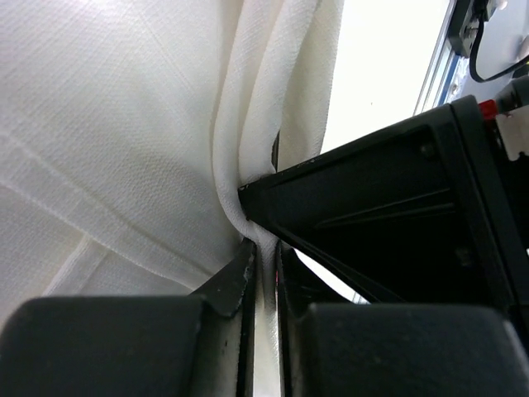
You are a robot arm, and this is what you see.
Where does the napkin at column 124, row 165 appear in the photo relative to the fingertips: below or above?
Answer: above
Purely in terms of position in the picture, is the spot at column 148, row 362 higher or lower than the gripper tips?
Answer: lower
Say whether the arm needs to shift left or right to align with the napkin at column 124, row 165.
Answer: left
